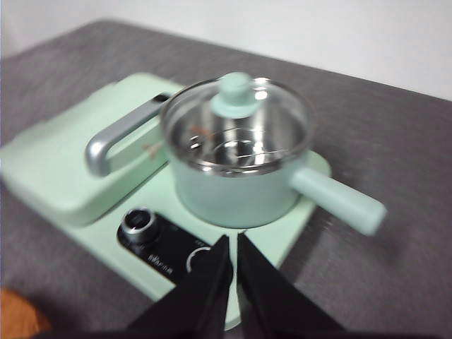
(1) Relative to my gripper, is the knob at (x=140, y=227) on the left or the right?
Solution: left
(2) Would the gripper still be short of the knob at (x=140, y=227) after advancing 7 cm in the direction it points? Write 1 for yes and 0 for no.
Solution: 1
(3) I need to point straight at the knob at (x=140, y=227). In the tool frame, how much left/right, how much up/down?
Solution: left: 9.0 cm / down: 9.5 cm
